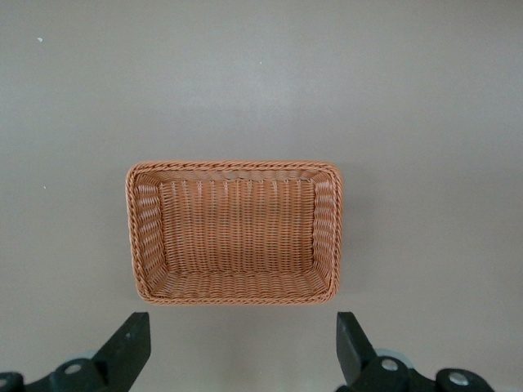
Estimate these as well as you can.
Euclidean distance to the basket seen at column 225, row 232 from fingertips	0.409 m
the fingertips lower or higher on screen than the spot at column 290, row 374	higher
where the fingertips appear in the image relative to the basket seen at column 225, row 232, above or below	below
